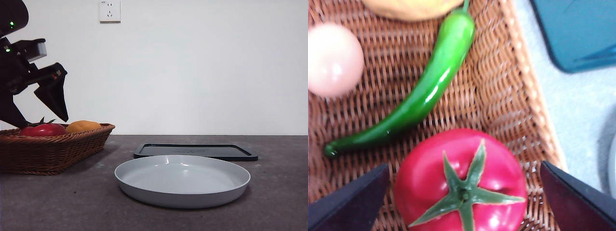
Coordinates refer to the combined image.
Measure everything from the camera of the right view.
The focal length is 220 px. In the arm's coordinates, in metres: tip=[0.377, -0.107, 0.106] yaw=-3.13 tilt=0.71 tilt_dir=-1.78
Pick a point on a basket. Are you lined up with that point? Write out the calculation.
Basket: at (510, 92)
Where the gripper would land if lowered vertically: (467, 168)
Error right in the picture ~ 0.043 m
Error up in the picture ~ 0.065 m
Picture right, in the arm's axes = (cos(yaw), sin(yaw)) = (cos(-3.13), sin(-3.13)) = (-1.000, -0.012)
Picture up, in the arm's axes = (-sin(yaw), cos(yaw)) = (0.012, -1.000)
Move = error right * picture right + error up * picture up = 0.043 * (-1.000, -0.012) + 0.065 * (0.012, -1.000) = (-0.042, -0.066) m
New position = tip + move = (0.377, -0.107) + (-0.042, -0.066) = (0.335, -0.173) m
Distance to move = sqrt((-0.042)**2 + (-0.066)**2) = 0.078 m
Lined up (within 0.02 m)? 0.078 >= 0.02, so no
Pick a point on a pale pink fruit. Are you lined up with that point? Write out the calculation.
Pale pink fruit: at (333, 60)
Where the gripper would land if lowered vertically: (467, 168)
Error right in the picture ~ -0.091 m
Error up in the picture ~ 0.078 m
Picture right, in the arm's axes = (cos(yaw), sin(yaw)) = (cos(-3.13), sin(-3.13)) = (-1.000, -0.012)
Picture up, in the arm's axes = (-sin(yaw), cos(yaw)) = (0.012, -1.000)
Move = error right * picture right + error up * picture up = -0.091 * (-1.000, -0.012) + 0.078 * (0.012, -1.000) = (0.092, -0.077) m
New position = tip + move = (0.377, -0.107) + (0.092, -0.077) = (0.469, -0.184) m
Distance to move = sqrt(0.092**2 + (-0.077)**2) = 0.120 m
Lined up (within 0.02 m)? 0.120 >= 0.02, so no
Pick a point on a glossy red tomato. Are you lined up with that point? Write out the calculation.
Glossy red tomato: at (461, 184)
Where the gripper would land if lowered vertically: (467, 168)
Error right in the picture ~ -0.003 m
Error up in the picture ~ -0.009 m
Picture right, in the arm's axes = (cos(yaw), sin(yaw)) = (cos(-3.13), sin(-3.13)) = (-1.000, -0.012)
Picture up, in the arm's axes = (-sin(yaw), cos(yaw)) = (0.012, -1.000)
Move = error right * picture right + error up * picture up = -0.003 * (-1.000, -0.012) + (-0.009) * (0.012, -1.000) = (0.003, 0.009) m
New position = tip + move = (0.377, -0.107) + (0.003, 0.009) = (0.380, -0.098) m
Distance to move = sqrt(0.003**2 + 0.009**2) = 0.009 m
Lined up (within 0.02 m)? 0.009 < 0.02, so yes
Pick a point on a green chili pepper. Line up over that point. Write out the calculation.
Green chili pepper: at (419, 92)
Where the gripper would land if lowered vertically: (467, 168)
Error right in the picture ~ -0.030 m
Error up in the picture ~ 0.063 m
Picture right, in the arm's axes = (cos(yaw), sin(yaw)) = (cos(-3.13), sin(-3.13)) = (-1.000, -0.012)
Picture up, in the arm's axes = (-sin(yaw), cos(yaw)) = (0.012, -1.000)
Move = error right * picture right + error up * picture up = -0.030 * (-1.000, -0.012) + 0.063 * (0.012, -1.000) = (0.031, -0.063) m
New position = tip + move = (0.377, -0.107) + (0.031, -0.063) = (0.408, -0.170) m
Distance to move = sqrt(0.031**2 + (-0.063)**2) = 0.070 m
Lined up before moving (within 0.02 m)? 0.070 >= 0.02, so no
